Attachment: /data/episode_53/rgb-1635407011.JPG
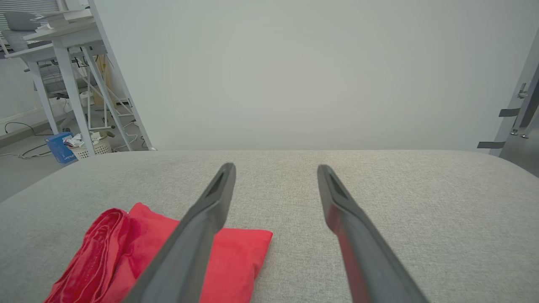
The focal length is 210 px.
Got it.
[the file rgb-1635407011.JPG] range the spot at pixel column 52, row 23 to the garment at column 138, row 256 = 44.5 in.
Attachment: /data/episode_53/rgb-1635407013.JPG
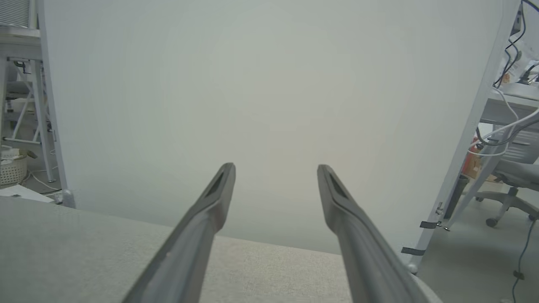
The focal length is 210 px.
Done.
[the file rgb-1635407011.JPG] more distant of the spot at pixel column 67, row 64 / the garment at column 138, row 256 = The spot at pixel column 67, row 64.
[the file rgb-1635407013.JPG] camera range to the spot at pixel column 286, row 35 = 19.2 in.
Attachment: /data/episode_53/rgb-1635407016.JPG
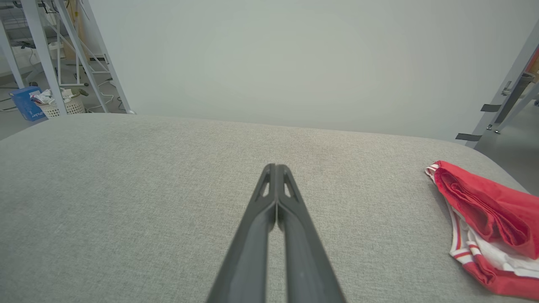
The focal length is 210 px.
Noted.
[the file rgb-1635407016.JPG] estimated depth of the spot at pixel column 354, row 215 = 10.0 in.
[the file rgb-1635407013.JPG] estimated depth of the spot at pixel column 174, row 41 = 20.9 in.
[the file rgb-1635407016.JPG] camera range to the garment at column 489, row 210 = 8.5 in.
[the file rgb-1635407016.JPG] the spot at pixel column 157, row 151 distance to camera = 14.3 in.
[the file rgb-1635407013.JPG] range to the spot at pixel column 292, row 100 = 20.6 in.
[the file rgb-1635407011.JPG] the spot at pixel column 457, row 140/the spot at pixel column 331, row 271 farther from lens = The spot at pixel column 457, row 140.
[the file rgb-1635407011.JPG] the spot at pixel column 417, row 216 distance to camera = 10.3 in.
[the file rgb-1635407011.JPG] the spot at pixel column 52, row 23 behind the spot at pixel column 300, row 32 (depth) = 10.1 in.
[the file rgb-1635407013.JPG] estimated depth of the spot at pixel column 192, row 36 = 20.5 in.
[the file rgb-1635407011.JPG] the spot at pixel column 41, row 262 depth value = 10.3 in.
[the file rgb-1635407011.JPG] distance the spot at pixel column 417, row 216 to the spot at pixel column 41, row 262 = 19.9 in.
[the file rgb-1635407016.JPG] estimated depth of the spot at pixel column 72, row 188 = 11.6 in.
